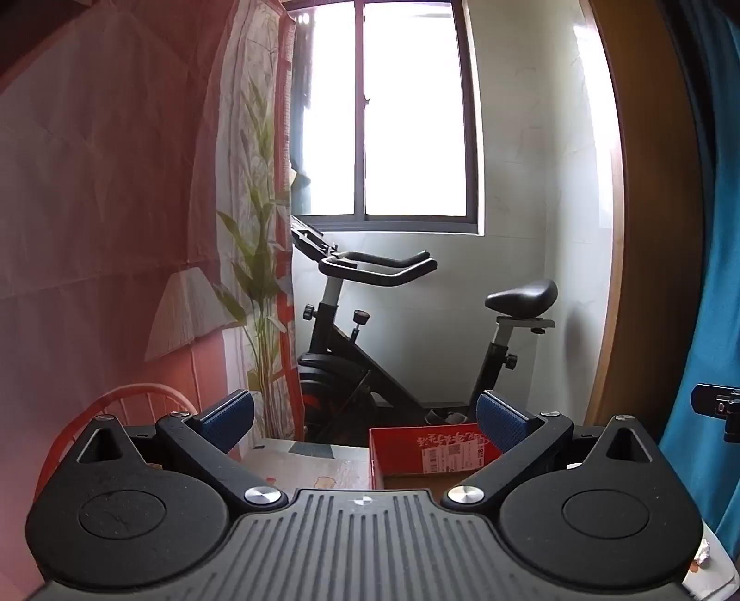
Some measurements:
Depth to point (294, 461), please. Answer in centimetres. roughly 72.4 cm
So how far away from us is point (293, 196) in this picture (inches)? roughly 61.0 in
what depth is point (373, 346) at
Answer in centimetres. roughly 145.4 cm
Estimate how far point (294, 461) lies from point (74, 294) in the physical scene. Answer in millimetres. roughly 588 mm
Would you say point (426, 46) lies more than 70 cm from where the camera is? yes
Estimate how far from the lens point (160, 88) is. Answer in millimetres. roughly 373 mm
